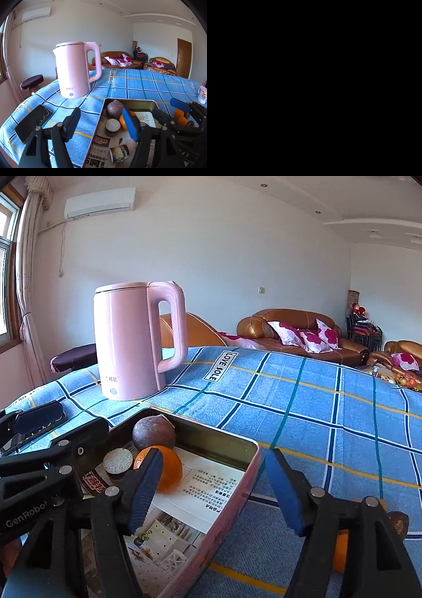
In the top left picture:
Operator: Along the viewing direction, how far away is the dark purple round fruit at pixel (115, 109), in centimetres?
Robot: It's roughly 17.8 cm from the lens.
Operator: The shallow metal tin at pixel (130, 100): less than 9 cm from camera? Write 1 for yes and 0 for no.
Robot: 0
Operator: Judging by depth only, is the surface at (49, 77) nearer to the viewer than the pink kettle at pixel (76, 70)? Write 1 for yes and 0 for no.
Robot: 0
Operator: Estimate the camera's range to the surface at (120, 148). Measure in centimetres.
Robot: Its depth is about 10.3 cm.
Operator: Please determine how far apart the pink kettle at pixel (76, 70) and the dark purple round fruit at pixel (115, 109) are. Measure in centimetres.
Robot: It's about 19.1 cm.
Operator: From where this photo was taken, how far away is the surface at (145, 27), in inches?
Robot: It's roughly 110.5 in from the lens.
